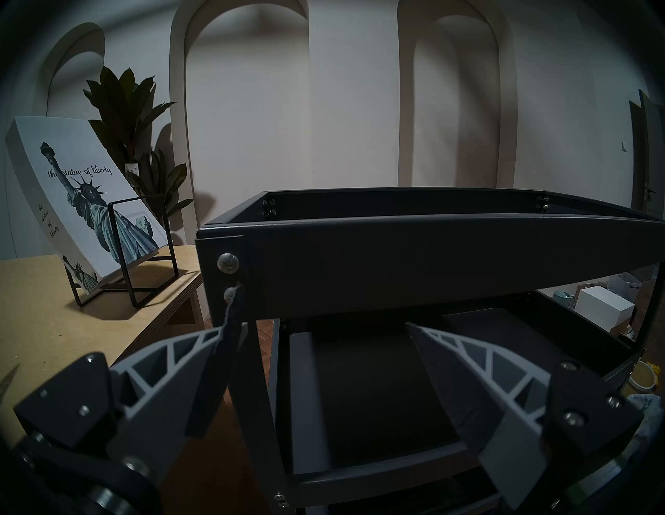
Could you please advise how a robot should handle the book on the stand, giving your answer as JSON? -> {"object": "book", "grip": "hold firmly across the spine and covers", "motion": "lift slowly clear of the wire stand", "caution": "avoid bending the cover or knocking the plant behind it"}
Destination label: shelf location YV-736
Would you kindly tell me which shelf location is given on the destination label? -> The shelf location given is YV-736.
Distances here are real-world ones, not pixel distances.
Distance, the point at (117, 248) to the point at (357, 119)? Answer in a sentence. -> It's about 54.2 inches.
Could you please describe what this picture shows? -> A gripper with two fingers faces a black metal cart with tray-like shelves, beside a wooden table holding a Statue of Liberty book on a wire stand and a leafy plant, in a room with pale arched niches in the wall.
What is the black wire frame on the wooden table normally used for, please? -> Holding up a book for display
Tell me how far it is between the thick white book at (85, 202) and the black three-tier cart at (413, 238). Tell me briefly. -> Close to 15.9 inches.
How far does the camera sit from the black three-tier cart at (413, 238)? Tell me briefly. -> Roughly 5.9 inches.
